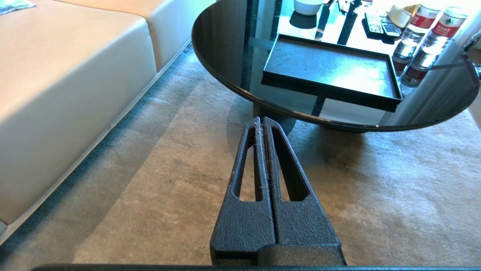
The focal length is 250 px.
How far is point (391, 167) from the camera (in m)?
1.029
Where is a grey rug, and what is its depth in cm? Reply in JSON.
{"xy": [129, 213], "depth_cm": 84.5}
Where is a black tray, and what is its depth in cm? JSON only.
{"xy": [336, 72], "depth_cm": 69.7}
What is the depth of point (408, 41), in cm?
83.7
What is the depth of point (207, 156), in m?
1.022
